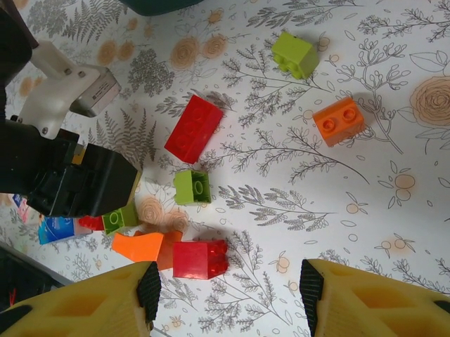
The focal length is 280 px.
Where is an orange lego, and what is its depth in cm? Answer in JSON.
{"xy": [339, 121], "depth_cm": 20.6}
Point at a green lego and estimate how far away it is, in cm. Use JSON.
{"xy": [296, 56], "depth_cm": 22.7}
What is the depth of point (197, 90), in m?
0.31
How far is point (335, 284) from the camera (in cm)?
7.1
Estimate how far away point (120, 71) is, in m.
0.38
